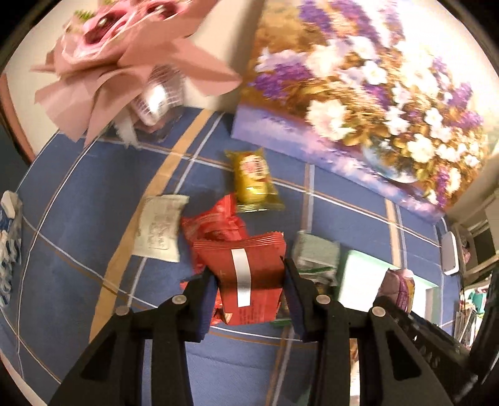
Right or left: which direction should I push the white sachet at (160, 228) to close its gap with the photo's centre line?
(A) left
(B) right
(B) right
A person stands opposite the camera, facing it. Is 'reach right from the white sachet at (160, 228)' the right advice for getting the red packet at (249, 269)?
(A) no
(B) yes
(A) no
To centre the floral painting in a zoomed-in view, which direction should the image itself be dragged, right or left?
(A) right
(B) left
(B) left
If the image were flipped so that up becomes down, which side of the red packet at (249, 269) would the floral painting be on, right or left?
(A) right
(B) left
(A) right
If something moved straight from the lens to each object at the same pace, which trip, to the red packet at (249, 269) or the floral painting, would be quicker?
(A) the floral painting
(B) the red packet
(B) the red packet
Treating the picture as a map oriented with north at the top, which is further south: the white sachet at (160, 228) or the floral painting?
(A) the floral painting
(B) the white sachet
(B) the white sachet
